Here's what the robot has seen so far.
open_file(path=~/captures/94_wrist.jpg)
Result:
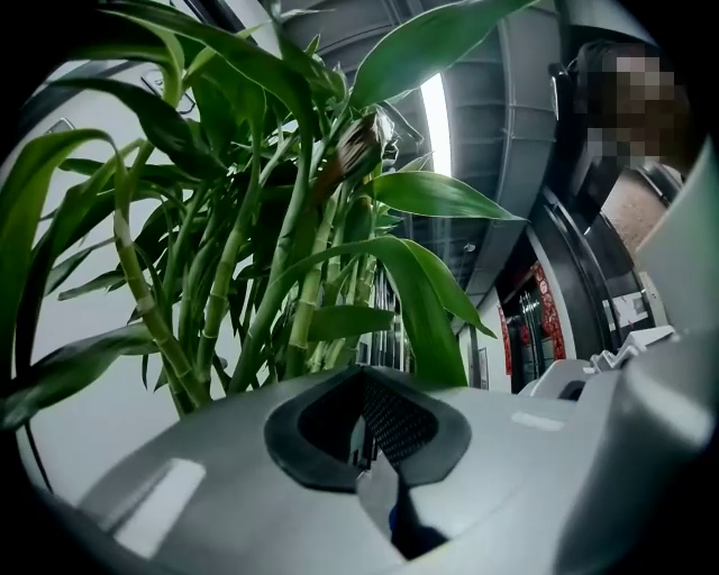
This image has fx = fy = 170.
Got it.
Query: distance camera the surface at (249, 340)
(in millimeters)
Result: 125 mm
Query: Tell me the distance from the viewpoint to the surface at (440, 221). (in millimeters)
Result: 2413 mm
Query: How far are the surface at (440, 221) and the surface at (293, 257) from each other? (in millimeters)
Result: 2811 mm
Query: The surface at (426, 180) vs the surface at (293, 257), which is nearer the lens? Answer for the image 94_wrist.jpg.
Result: the surface at (293, 257)
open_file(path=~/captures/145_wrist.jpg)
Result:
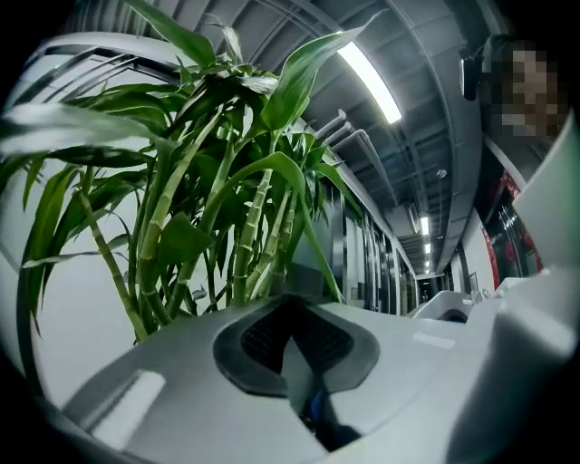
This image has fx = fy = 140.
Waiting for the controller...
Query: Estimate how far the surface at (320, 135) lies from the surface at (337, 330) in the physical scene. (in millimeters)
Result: 1941 mm
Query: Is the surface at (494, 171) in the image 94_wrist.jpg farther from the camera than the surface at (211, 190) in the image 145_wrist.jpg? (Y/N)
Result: Y
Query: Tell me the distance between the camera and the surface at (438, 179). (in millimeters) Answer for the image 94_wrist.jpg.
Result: 183 mm
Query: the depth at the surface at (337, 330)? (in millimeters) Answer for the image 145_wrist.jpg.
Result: 64 mm
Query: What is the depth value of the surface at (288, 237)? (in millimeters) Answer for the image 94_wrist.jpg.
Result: 129 mm
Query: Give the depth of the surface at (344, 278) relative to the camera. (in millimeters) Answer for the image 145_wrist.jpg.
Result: 1130 mm
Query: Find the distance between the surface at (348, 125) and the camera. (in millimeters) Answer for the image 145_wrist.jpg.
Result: 1333 mm
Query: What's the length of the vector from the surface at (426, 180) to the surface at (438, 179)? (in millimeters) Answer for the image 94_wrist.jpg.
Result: 17 mm
